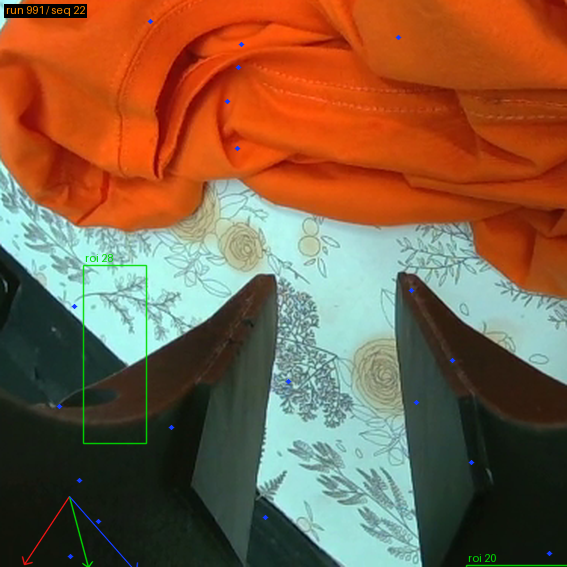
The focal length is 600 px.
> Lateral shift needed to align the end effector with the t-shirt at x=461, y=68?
right 4.0cm
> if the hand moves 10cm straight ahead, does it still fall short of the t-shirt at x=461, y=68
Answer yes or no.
no
